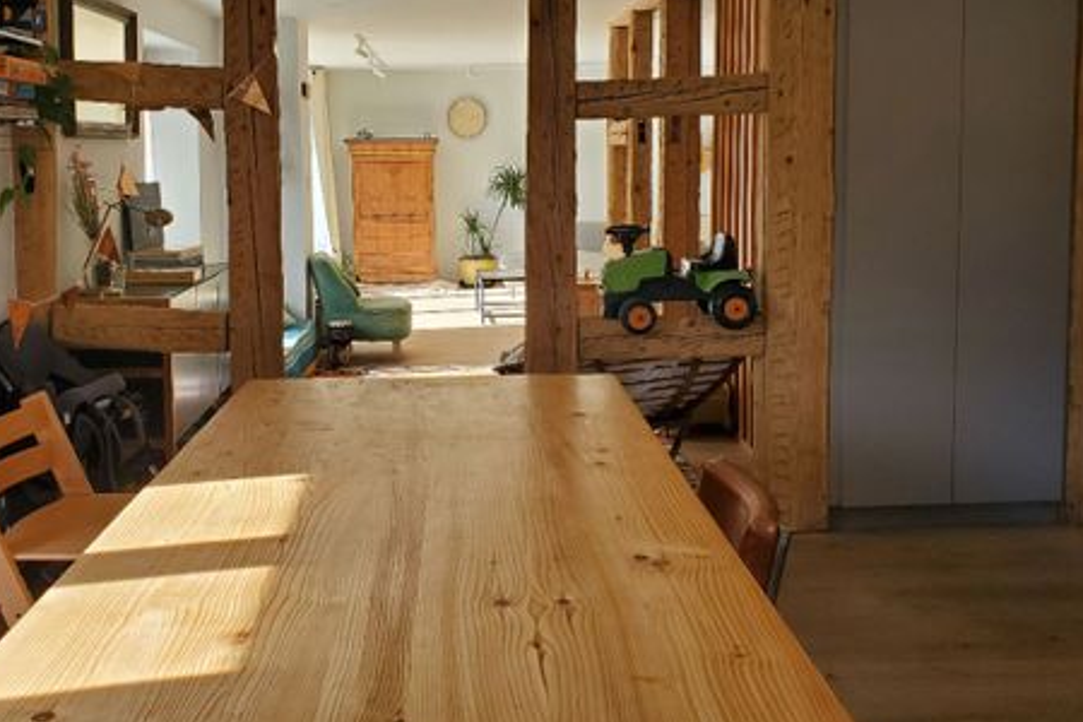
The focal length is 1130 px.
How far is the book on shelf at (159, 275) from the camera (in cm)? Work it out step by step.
Edges: (125, 276), (203, 276)
Physical span ≈ 30.9 cm
Apparent span = 203 − 125 = 78 px
Distance from the camera = focal length × physical span / apparent span = 1130 × 30.9 / 78 = 447.7 cm
